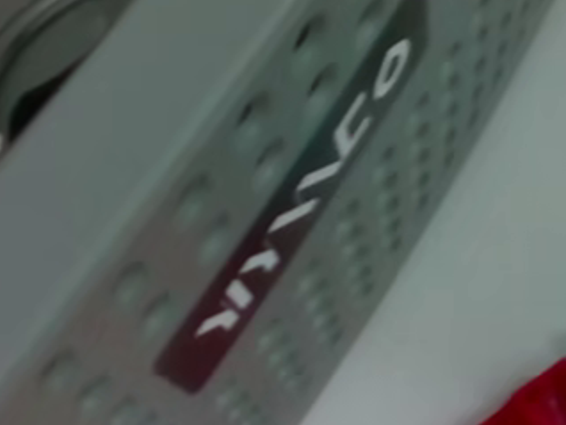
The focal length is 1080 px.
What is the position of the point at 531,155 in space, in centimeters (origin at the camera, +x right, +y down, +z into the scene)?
(5.6, -1.3, 24.1)

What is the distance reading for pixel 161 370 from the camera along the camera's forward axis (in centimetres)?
12.2

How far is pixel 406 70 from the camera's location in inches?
5.69

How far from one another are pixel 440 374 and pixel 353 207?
8.0 cm

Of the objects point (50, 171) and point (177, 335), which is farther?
point (177, 335)

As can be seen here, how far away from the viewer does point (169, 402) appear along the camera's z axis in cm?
13.0

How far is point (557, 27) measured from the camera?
0.25 m

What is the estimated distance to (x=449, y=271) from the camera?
233 millimetres

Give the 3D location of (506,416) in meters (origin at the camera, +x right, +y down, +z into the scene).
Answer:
(0.044, 0.041, 0.212)

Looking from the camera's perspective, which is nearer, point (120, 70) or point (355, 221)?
point (120, 70)

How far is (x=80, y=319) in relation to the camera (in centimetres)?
9.7

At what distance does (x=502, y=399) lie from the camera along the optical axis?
0.22 m

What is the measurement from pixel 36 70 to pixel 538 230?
0.358 feet

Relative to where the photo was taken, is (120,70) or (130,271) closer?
(120,70)

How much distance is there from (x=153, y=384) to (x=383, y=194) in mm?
60

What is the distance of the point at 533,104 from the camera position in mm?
245

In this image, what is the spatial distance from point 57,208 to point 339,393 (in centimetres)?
15.7
